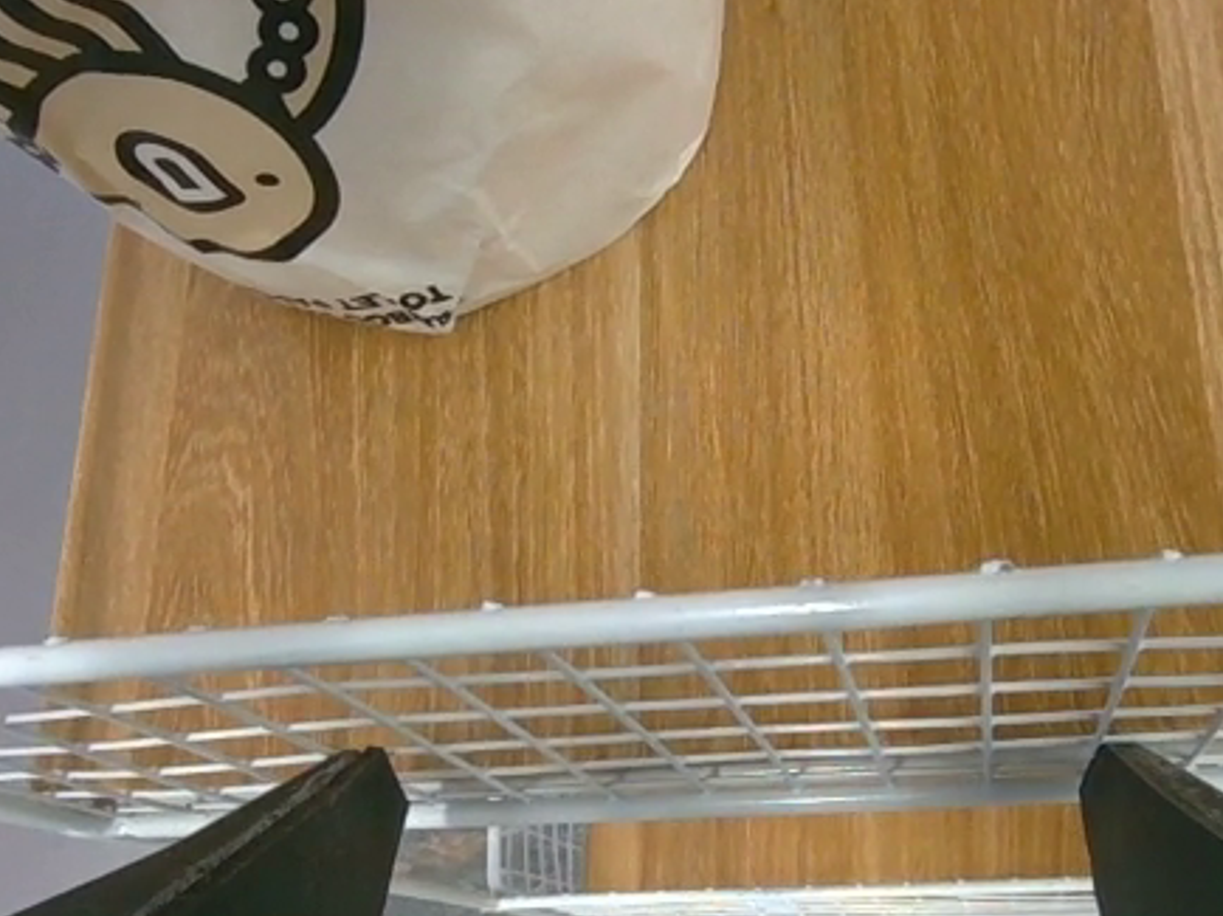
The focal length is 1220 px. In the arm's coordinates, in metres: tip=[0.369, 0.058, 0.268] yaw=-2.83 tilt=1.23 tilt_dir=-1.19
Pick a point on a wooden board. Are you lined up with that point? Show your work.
Wooden board: pixel (945, 286)
Going straight down, the gripper lands at: (737, 775)
Gap right in the image ≈ 0.028 m
Gap up in the image ≈ 0.069 m
Image right, in the arm's axes = (cos(yaw), sin(yaw)) = (cos(-2.83), sin(-2.83)) = (-0.952, -0.307)
Image up, in the arm's axes = (-sin(yaw), cos(yaw)) = (0.307, -0.952)
Move = gap right * image right + gap up * image up = 0.028 * (-0.952, -0.307) + 0.069 * (0.307, -0.952) = (-0.005, -0.074) m
Target = tip + move = (0.369, 0.058) + (-0.005, -0.074) = (0.364, -0.016) m
Distance to move = sqrt((-0.005)^2 + (-0.074)^2) = 0.074 m
Lined up (within 0.02 m)? 0.074 >= 0.02, so no
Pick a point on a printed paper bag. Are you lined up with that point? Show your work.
Printed paper bag: pixel (297, 85)
Going straight down, the gripper lands at: (737, 775)
Gap right in the image ≈ -0.040 m
Gap up in the image ≈ 0.069 m
Image right, in the arm's axes = (cos(yaw), sin(yaw)) = (cos(-2.83), sin(-2.83)) = (-0.952, -0.307)
Image up, in the arm's axes = (-sin(yaw), cos(yaw)) = (0.307, -0.952)
Move = gap right * image right + gap up * image up = -0.040 * (-0.952, -0.307) + 0.069 * (0.307, -0.952) = (0.059, -0.053) m
Target = tip + move = (0.369, 0.058) + (0.059, -0.053) = (0.428, 0.005) m
Distance to move = sqrt(0.059^2 + (-0.053)^2) = 0.079 m
Lined up (within 0.02 m)? 0.079 >= 0.02, so no
